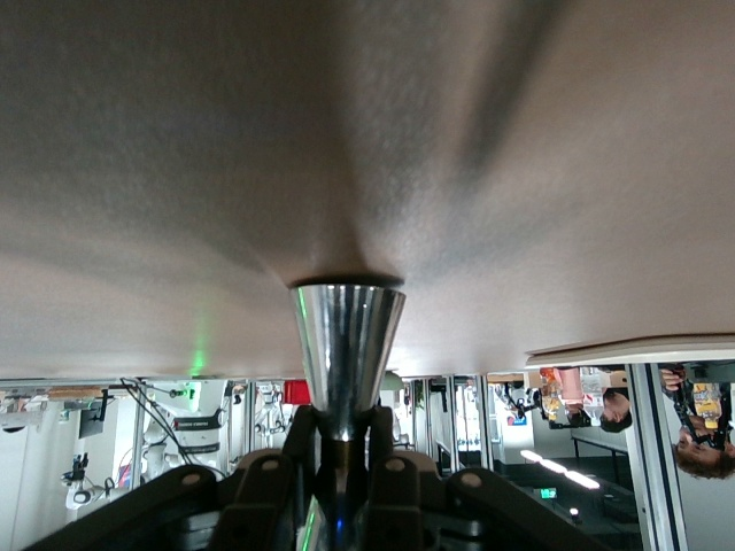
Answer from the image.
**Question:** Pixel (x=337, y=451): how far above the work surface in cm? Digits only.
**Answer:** 5.4

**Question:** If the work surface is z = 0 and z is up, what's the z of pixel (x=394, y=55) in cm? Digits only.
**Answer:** 0.0

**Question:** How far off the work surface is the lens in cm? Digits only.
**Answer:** 3.4

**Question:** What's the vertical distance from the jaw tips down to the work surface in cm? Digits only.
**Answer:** 5.6

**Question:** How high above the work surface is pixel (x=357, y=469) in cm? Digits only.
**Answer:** 6.0

